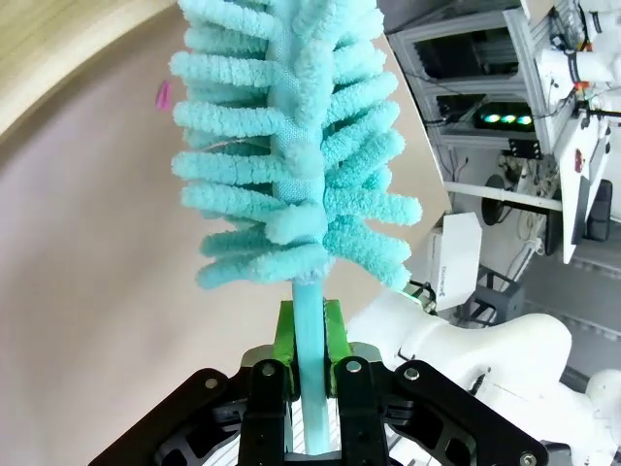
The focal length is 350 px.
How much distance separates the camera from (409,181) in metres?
0.48

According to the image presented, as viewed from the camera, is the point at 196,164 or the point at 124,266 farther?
the point at 124,266

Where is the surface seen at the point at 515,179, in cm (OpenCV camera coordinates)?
(162.9, -47.1, 247.1)

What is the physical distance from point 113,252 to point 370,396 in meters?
0.28

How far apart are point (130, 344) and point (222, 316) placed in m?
0.10

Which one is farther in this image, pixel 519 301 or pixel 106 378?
pixel 519 301

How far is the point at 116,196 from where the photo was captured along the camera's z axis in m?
0.28

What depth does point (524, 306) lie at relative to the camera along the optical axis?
2.63 meters

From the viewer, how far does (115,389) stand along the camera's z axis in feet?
1.01

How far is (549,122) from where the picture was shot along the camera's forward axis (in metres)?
1.11

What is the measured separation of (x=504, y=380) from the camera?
412mm

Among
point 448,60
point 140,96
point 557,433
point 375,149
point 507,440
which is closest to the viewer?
point 507,440

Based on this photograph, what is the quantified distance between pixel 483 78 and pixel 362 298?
1.22 m

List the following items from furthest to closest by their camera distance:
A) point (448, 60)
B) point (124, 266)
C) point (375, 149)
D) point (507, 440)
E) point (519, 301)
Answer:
point (519, 301)
point (448, 60)
point (124, 266)
point (375, 149)
point (507, 440)

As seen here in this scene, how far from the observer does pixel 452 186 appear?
1833 millimetres

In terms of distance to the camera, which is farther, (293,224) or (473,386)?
(473,386)

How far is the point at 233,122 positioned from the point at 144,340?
306 mm

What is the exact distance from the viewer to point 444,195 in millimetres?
534

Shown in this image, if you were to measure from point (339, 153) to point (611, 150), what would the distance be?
8.554 ft

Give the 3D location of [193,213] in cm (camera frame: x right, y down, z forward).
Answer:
(-11.2, -2.4, 32.1)

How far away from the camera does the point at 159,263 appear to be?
12.32 inches

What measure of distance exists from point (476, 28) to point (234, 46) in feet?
4.50

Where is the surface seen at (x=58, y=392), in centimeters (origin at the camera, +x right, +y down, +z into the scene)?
(-26.0, 15.9, 27.0)
